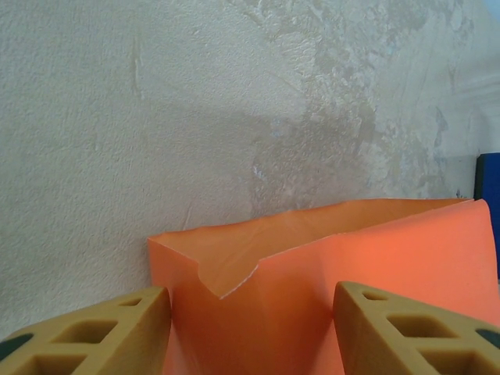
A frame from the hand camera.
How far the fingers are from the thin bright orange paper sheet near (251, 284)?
Around 0.023 m.
